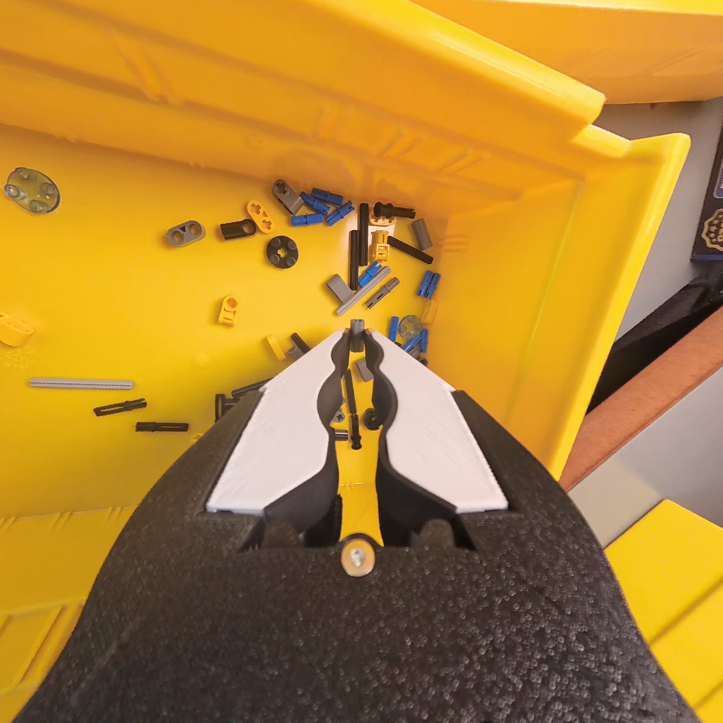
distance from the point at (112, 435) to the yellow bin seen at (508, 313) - 0.21 m
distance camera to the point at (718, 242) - 0.23 m
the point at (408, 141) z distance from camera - 0.10 m
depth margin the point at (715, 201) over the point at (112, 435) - 0.07 m
